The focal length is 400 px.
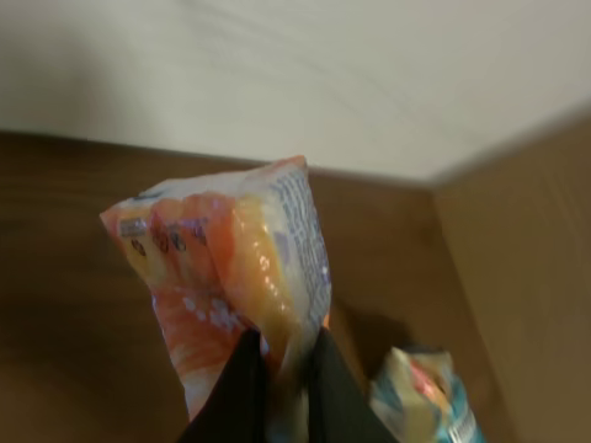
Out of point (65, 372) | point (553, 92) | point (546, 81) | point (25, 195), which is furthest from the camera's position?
point (553, 92)

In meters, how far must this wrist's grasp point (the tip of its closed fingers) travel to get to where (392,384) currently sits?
0.324

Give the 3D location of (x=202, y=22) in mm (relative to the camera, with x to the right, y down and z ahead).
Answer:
(-56, -119, 235)

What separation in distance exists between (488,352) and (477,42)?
44.4 cm

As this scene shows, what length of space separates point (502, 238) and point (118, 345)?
0.524 m

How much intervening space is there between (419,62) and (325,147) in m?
0.135

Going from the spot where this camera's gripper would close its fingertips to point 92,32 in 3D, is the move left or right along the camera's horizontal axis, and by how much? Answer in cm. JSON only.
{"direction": "left", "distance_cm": 10.8}

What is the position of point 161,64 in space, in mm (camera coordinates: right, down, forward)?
(-88, -103, 258)

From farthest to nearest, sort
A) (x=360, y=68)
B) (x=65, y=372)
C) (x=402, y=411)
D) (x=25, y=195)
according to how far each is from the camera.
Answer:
(x=402, y=411)
(x=360, y=68)
(x=25, y=195)
(x=65, y=372)

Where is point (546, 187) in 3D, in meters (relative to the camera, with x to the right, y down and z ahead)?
(0.334, -0.045, 0.541)

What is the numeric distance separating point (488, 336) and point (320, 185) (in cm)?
34.8

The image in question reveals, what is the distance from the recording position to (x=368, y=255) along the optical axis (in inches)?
19.60

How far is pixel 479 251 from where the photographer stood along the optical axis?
1.979ft

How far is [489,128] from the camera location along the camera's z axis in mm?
520

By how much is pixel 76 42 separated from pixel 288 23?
0.129m

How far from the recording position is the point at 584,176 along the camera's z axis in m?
0.509

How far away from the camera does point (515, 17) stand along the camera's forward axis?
1.089 feet

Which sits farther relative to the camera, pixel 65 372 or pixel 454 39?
pixel 454 39

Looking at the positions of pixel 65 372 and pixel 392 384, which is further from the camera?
pixel 392 384

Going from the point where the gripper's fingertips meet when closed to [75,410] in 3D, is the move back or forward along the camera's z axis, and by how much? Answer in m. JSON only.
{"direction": "forward", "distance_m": 0.147}

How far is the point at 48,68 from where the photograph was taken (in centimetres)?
23.0

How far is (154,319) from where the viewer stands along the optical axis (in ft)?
0.967

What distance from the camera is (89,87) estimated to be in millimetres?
256

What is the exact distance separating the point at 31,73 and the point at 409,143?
0.399m

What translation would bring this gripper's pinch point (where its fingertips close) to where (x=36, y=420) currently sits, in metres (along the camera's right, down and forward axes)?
(-0.149, 0.083, 0.133)

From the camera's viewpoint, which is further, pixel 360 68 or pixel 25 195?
pixel 360 68

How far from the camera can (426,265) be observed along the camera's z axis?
1.900 ft
